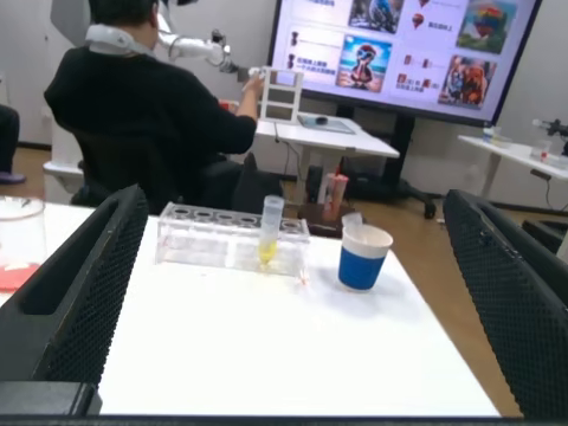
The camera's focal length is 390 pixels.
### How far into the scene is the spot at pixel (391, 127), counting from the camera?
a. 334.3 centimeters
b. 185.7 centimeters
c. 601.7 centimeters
a. 334.3 centimeters

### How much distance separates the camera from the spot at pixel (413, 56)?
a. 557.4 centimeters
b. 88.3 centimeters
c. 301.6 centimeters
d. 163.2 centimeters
c. 301.6 centimeters

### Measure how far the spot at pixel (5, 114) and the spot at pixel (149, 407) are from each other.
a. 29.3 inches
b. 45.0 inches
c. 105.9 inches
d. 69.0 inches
c. 105.9 inches

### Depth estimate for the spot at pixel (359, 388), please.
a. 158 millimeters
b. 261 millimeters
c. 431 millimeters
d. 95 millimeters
c. 431 millimeters

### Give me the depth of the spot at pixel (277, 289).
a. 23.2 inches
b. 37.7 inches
a. 23.2 inches

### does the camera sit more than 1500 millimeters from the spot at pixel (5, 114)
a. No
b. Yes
b. Yes

